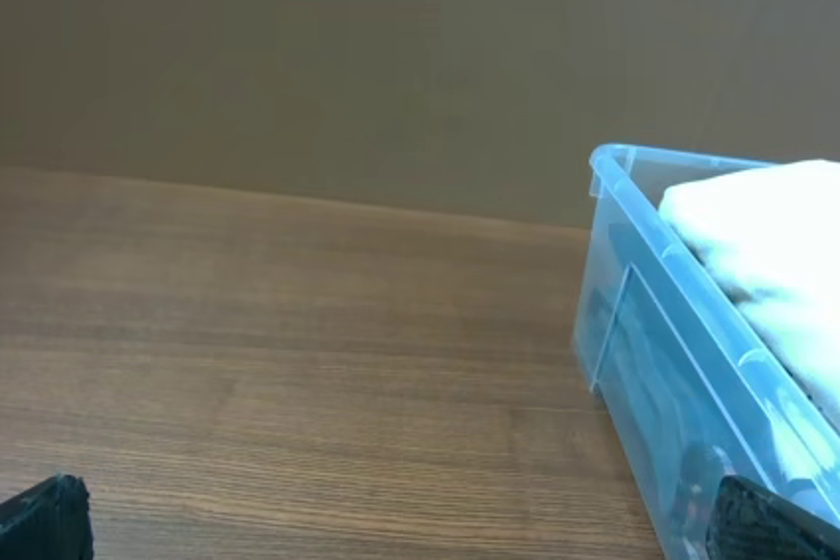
How far are the fingers' ends from the container at (x=712, y=410)?
(a) 33.5 inches
(b) 70.7 inches
(c) 15.9 inches
(d) 7.5 inches
d
